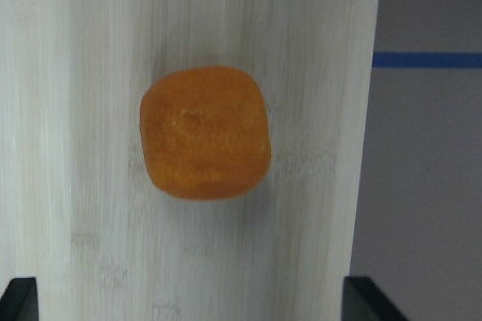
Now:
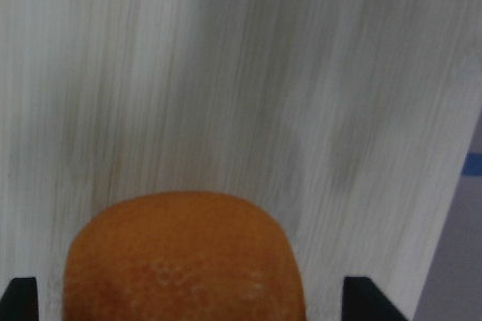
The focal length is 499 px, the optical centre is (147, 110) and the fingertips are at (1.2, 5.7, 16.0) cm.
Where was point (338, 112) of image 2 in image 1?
[288, 26]
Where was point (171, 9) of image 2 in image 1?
out of view
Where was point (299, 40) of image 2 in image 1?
out of view
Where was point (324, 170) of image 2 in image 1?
[286, 62]
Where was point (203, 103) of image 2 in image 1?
[209, 26]
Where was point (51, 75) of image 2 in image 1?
[124, 17]
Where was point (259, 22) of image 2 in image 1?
out of view
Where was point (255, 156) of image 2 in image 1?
[243, 56]
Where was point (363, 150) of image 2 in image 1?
[307, 48]
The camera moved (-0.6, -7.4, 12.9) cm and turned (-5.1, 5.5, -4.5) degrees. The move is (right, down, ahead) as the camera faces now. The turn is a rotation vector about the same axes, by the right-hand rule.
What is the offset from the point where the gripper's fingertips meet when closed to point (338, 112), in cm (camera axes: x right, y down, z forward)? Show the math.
In image 1: (288, 26)
Lens distortion: small
Without the rotation = (288, 26) rotated by (5.1, -5.5, 4.5) degrees = (247, -8)
Disparity in y = -8 − 112 = -120 px
Pixels from centre = -8 − 110 = -118 px
Depth = (focal length × move down − pixels from centre × move ahead) ÷ disparity = (499 × (-7.4) − (-118) × 12.9) ÷ (-120) = (-3692.6 − (-1522.2)) ÷ (-120) = -2170.4 ÷ (-120) = 18.1 cm
Right of the camera = (x − centre x) × depth ÷ focal length = (338 − 147) × 18.1 ÷ 499 = 6.9 cm
Down from the camera = (y − centre y) × depth ÷ focal length = (112 − 110) × 18.1 ÷ 499 = 0.1 cm
From the fingertips = (right, down, depth) − fingertips = (6.9, 0.1, 18.1) − (1.2, 5.7, 16.0) = (5.7, -5.6, 2.1) cm
Would closing now pinch that exact spot? no
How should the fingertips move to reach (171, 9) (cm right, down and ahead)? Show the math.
In image 1: out of view, so can't triangulate
Depth ≈ 16.3 cm
Right of the camera = (x − centre x) × depth ÷ focal length = (171 − 147) × 16.3 ÷ 499 = 0.8 cm
Down from the camera = (y − centre y) × depth ÷ focal length = (9 − 110) × 16.3 ÷ 499 = -3.3 cm
From the fingertips = (right, down, depth) − fingertips = (0.8, -3.3, 16.3) − (1.2, 5.7, 16.0) = (-0.4, -9.0, 0.3) cm
Would closing now pinch that exact spot? no
